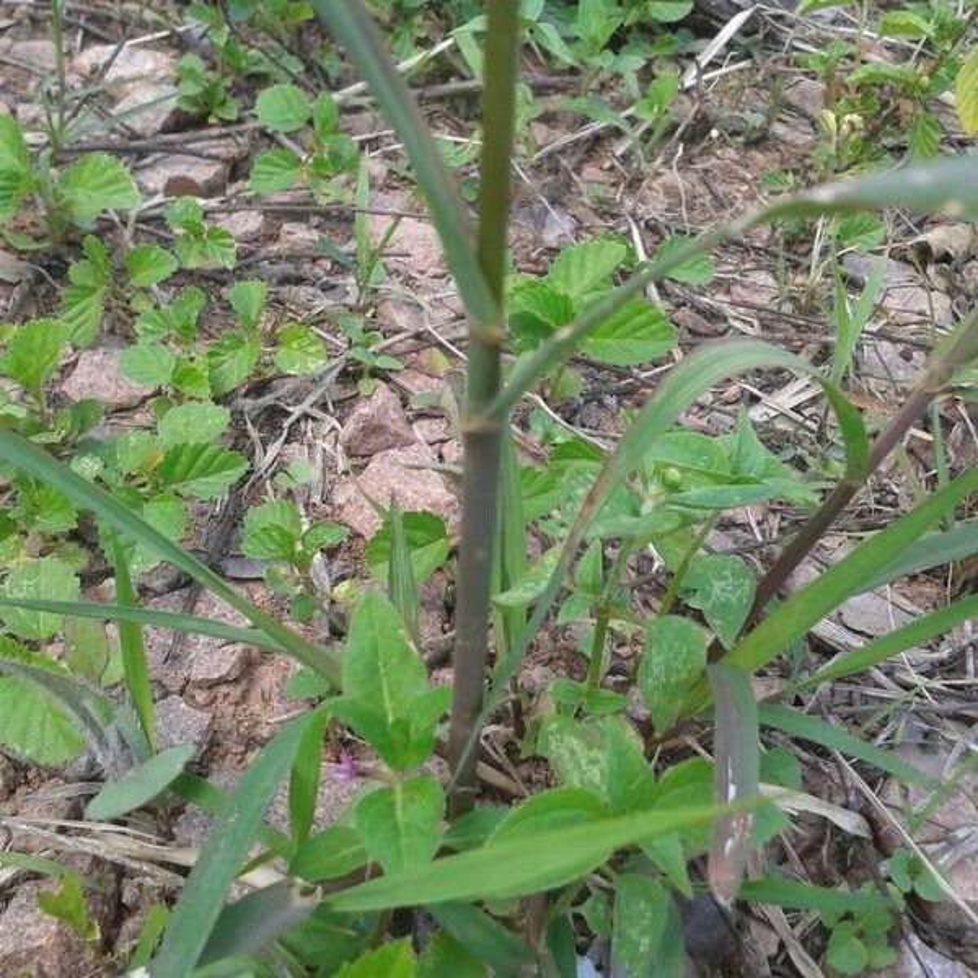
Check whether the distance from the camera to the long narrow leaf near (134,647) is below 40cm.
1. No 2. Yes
1
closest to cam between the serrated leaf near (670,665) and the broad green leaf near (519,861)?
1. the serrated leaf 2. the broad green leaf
2
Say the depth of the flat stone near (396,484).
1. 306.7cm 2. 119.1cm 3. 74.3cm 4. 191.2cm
3
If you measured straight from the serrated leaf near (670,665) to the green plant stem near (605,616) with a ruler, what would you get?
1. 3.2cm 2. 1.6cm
1
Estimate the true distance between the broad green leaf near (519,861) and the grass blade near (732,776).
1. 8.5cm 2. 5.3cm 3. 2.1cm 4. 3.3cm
1
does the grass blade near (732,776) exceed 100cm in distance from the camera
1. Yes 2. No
2
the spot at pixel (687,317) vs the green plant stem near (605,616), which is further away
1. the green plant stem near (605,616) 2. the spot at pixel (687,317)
2
